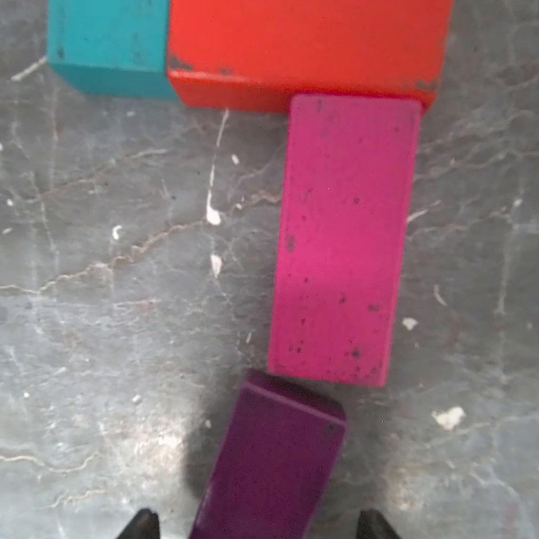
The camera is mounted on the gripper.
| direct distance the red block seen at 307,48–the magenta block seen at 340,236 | 1.5 in |
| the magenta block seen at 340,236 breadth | 1.1 in |
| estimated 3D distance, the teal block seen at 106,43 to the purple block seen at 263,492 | 4.2 in |
